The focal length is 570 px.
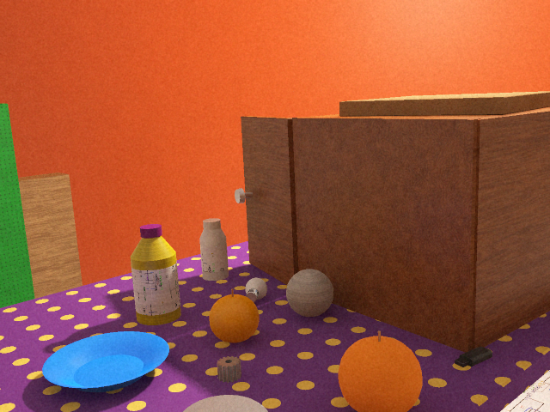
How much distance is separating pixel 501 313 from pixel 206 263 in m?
0.482

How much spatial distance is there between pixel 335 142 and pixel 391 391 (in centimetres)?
37.5

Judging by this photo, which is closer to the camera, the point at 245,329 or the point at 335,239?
the point at 245,329

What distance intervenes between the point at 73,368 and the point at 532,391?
2185mm

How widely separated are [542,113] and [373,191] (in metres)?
0.227

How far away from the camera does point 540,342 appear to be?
68.8cm

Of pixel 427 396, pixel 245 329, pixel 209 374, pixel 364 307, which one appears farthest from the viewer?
pixel 364 307

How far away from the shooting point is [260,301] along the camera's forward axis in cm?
86.7

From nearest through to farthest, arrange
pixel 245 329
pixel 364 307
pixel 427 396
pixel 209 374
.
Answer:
pixel 427 396 → pixel 209 374 → pixel 245 329 → pixel 364 307

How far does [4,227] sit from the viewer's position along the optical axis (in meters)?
2.160

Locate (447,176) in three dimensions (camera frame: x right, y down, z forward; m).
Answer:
(0.198, -0.034, 0.653)

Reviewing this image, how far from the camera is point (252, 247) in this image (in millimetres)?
1035

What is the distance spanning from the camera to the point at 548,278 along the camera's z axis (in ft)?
2.515

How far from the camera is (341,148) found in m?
0.779

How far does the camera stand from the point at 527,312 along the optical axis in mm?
741

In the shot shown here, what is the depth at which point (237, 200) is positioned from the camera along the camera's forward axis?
994mm

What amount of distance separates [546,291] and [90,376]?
1.949ft

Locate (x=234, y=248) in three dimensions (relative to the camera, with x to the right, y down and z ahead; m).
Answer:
(-0.084, 0.088, 1.170)

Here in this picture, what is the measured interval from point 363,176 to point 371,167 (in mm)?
19

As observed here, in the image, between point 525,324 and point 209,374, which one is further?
point 525,324

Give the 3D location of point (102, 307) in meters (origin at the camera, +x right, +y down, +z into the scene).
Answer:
(-0.265, 0.157, 0.874)

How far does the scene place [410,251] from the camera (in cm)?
71.4
